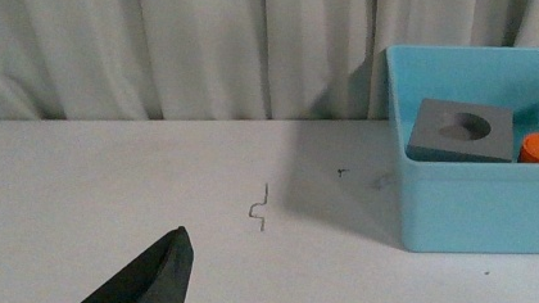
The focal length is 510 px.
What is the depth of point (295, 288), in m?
0.42
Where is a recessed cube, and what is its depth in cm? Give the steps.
Location: (452, 131)
Endpoints: (412, 130), (512, 130)
Apparent size = 512 − 412 = 100 px
True size ≈ 9.2 cm
Distance = focal length × true size ÷ apparent size = 510 × 9.2 ÷ 100 = 46.9 cm
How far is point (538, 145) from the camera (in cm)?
47.7
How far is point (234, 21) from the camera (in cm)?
57.1
